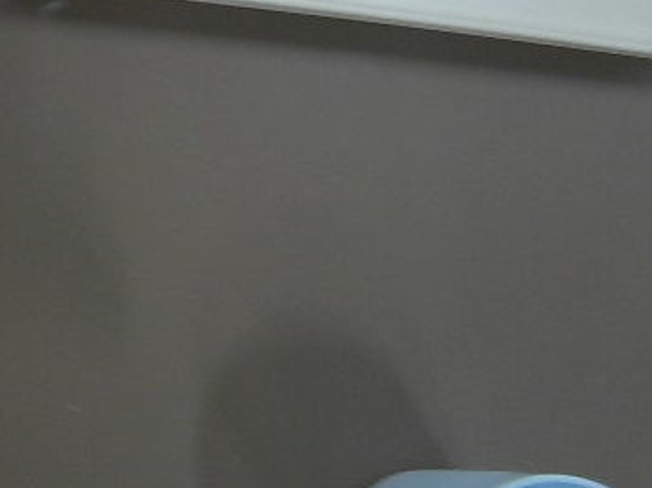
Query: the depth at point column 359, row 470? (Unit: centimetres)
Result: 29.4 cm or so.
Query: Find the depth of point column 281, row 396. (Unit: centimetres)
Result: 28.8 cm.
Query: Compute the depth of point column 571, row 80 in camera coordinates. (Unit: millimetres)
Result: About 339 mm from the camera.
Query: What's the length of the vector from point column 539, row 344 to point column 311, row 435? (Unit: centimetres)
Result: 9.1 cm
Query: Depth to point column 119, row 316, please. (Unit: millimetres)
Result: Maybe 274 mm.
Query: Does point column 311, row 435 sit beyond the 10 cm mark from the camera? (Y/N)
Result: Y
